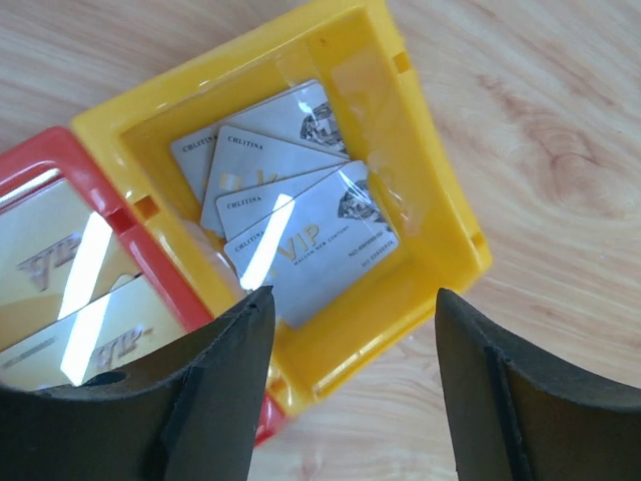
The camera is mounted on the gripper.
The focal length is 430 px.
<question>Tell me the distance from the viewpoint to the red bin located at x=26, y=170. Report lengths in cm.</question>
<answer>14.4 centimeters</answer>
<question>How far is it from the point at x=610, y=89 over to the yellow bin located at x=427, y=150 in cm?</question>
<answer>22.1 centimeters</answer>
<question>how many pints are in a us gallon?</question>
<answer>there are 8 pints in a us gallon.</answer>
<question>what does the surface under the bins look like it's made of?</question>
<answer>wood with a light grain</answer>
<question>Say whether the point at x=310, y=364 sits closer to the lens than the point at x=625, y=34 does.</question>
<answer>yep</answer>
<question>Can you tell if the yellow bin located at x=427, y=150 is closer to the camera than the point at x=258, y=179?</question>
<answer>yep</answer>
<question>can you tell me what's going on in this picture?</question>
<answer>a gripper's two dark fingers are over a yellow bin holding some silvery vip cards, with a red-edged container beside it on a light wooden surface.</answer>
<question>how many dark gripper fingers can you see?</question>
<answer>there are two gripper fingers.</answer>
